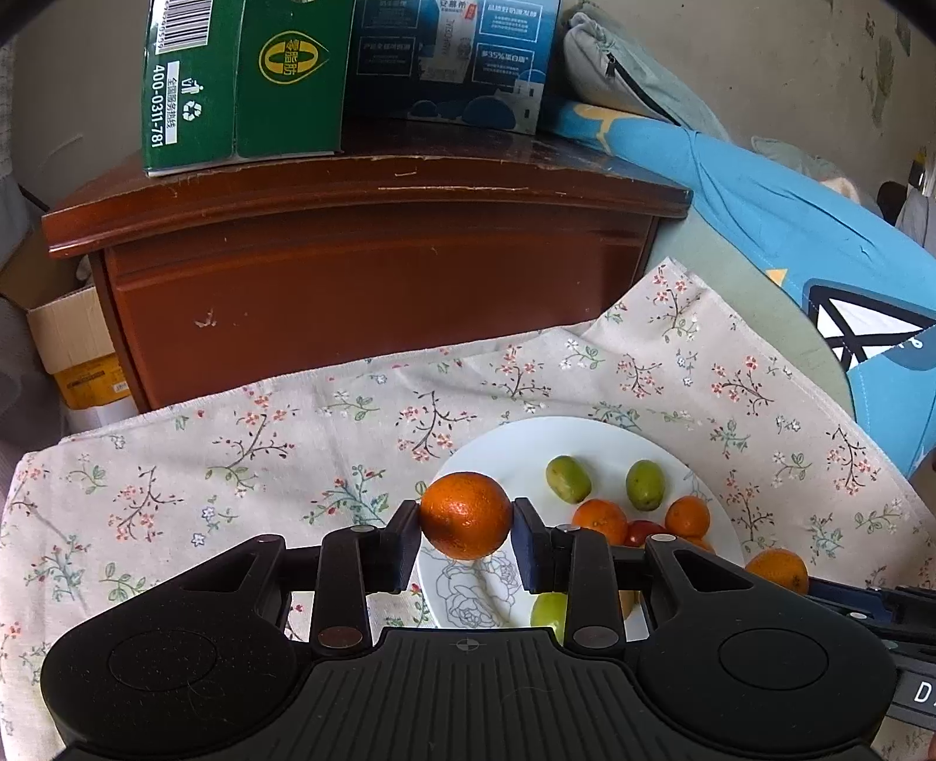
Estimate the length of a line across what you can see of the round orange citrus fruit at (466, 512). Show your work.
Physical size ≈ 3.0 cm
Opposite edges: (466, 472), (466, 560)
Size in the image = 560 - 472 = 88 px
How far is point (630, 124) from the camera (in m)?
0.379
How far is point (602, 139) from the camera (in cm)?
40.9
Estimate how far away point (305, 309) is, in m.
0.276
